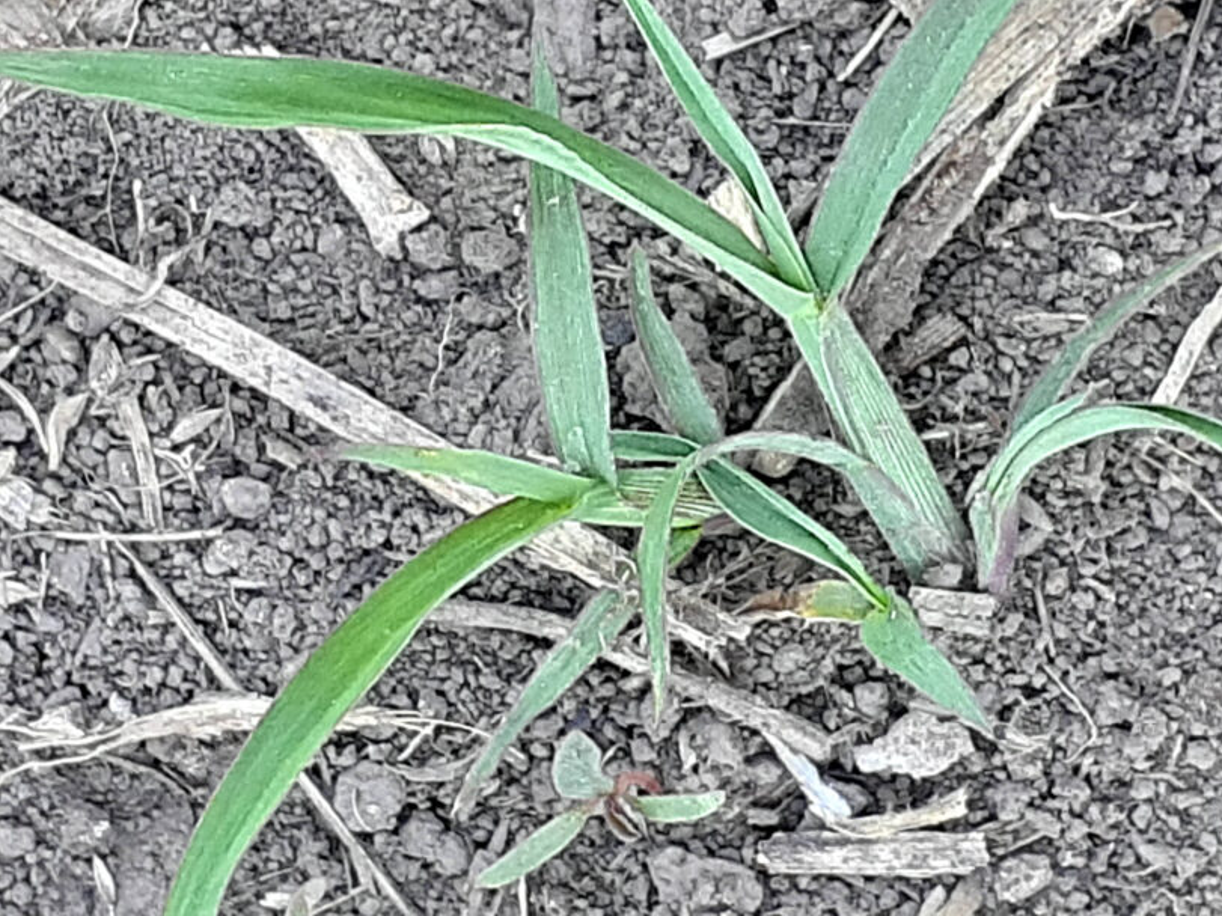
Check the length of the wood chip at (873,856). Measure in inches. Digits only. 1.1
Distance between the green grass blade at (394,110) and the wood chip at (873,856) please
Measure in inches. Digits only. 4.8
